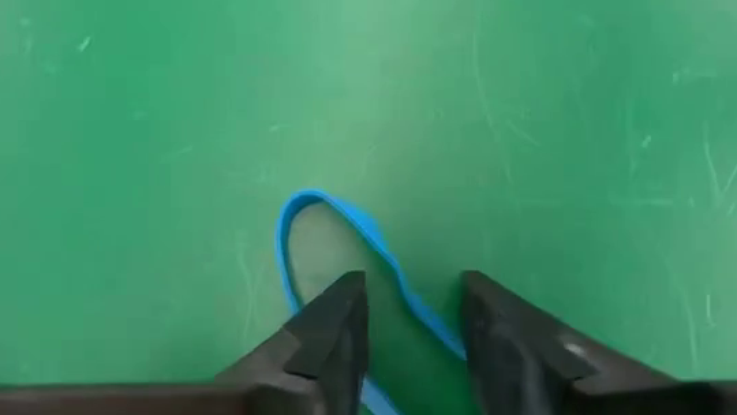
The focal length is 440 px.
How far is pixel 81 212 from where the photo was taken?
0.335 feet

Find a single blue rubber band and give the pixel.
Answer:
(328, 224)

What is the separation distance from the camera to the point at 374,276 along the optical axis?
0.100m

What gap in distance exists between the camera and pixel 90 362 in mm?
95

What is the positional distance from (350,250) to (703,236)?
0.274 ft

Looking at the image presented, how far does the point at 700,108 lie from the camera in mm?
110

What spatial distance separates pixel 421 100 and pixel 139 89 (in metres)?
0.069

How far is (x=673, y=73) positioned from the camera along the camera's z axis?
0.112 meters

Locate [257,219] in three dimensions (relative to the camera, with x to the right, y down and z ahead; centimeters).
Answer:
(-2.6, 0.3, 10.2)

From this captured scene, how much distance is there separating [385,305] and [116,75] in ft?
0.283

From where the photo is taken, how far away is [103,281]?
9.9 cm

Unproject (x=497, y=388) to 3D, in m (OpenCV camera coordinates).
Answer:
(0.024, 0.034, 0.081)

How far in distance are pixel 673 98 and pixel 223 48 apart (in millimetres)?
114

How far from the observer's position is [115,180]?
0.341ft

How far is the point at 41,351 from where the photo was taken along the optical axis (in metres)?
0.095
